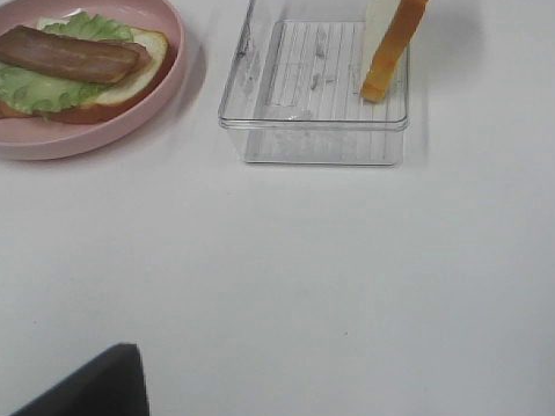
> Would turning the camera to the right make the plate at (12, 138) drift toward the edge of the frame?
yes
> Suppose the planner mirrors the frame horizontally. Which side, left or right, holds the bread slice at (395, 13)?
left
